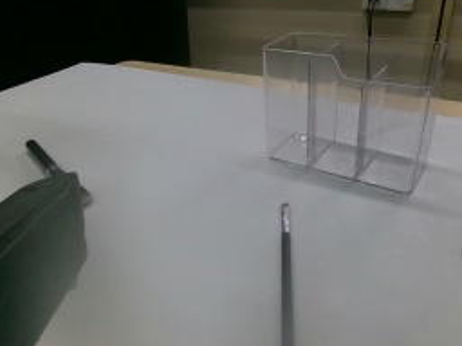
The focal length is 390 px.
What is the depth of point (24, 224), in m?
0.065
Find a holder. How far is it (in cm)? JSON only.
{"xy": [351, 85], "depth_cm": 27.9}
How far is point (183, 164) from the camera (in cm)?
35.8
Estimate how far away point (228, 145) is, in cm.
38.5
